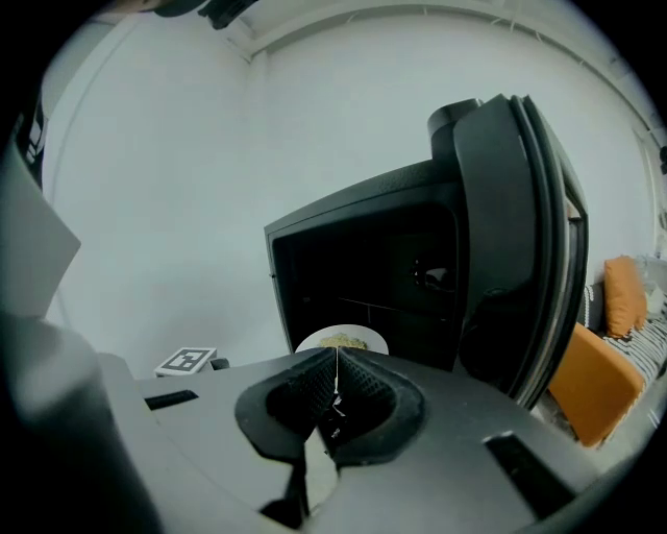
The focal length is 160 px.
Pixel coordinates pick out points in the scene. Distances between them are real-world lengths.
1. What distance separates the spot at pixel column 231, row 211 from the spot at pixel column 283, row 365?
Roughly 38.5 in
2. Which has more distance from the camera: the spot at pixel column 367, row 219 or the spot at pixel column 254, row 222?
The spot at pixel column 254, row 222
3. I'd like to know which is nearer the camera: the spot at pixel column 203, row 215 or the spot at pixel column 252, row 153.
The spot at pixel column 203, row 215
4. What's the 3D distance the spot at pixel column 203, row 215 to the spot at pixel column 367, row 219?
Roughly 36.2 in
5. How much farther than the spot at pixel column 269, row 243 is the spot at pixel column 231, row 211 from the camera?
Roughly 17.4 in
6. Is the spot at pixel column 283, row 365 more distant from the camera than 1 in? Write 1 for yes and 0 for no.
1
